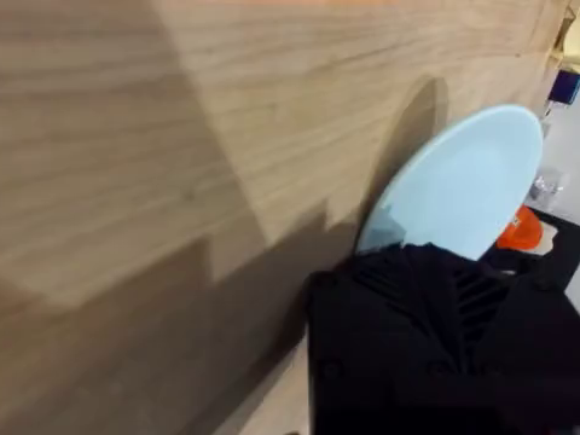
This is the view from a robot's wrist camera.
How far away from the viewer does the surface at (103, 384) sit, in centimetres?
8.6
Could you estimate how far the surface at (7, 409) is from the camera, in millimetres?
69
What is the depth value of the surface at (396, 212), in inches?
7.4
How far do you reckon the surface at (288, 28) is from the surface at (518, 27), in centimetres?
30.7
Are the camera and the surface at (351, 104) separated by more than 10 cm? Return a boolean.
True
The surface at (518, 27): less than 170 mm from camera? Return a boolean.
False
